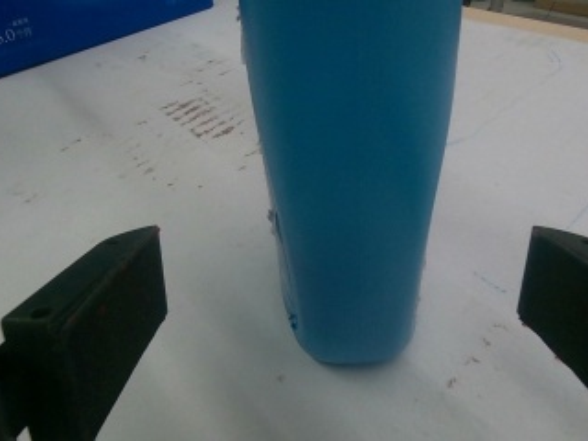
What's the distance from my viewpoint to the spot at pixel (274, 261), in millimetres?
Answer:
221 millimetres
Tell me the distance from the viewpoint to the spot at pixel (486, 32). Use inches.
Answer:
15.6 inches
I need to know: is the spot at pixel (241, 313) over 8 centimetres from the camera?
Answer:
yes
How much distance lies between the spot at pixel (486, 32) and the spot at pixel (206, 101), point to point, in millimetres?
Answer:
286 millimetres
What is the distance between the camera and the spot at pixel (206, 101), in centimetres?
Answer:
35.9 centimetres
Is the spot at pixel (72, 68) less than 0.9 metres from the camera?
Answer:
yes
